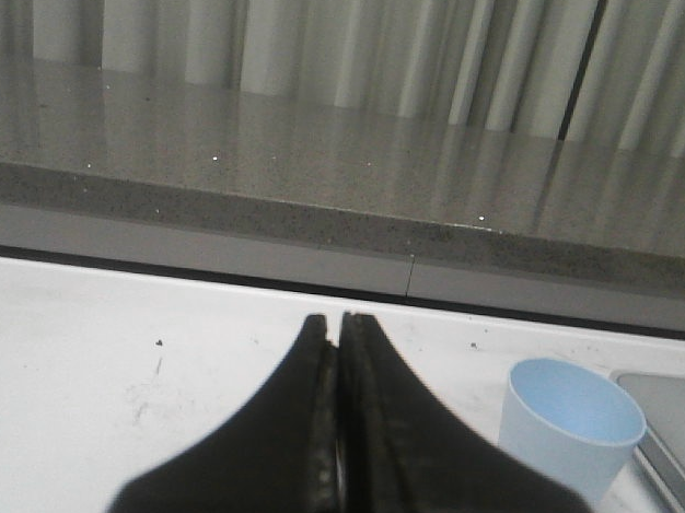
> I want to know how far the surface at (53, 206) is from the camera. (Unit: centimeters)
51.6cm
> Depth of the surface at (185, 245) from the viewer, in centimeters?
53.5cm
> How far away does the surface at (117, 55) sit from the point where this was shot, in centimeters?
104.8cm
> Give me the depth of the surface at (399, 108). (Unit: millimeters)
1098mm
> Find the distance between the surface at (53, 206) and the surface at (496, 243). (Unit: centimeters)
43.1cm
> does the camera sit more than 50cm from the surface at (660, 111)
Yes
